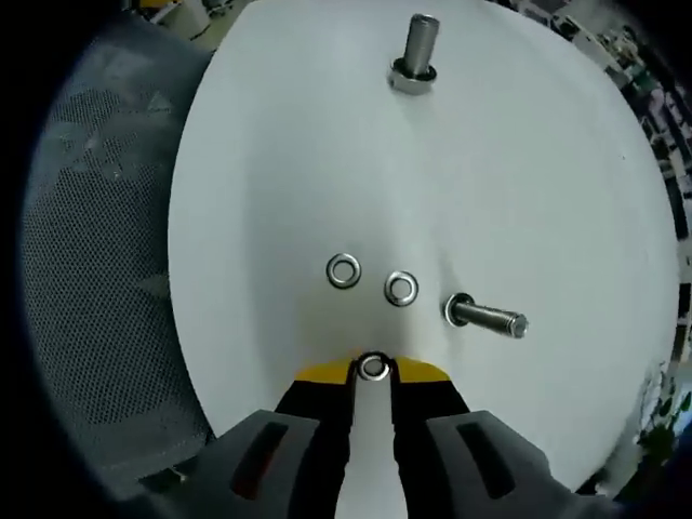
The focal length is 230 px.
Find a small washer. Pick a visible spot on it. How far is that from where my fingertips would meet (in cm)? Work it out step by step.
Where the fingertips would meet: pixel (382, 352), depth ≈ 12.8 cm
Small washer: pixel (342, 258), depth ≈ 12.7 cm
Forward = object depth - fingertip depth = 12.7 - 12.8 = -0.1 cm
Right of the fingertips ≈ -2.3 cm
Down from the fingertips ≈ -5.5 cm
Total distance = √(forward² + right² + down²) = √((-0.1)² + (-2.3)² + (-5.5)²) = 6.0 cm
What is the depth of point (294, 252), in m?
0.13
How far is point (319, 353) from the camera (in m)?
0.12
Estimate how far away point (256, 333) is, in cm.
12.3
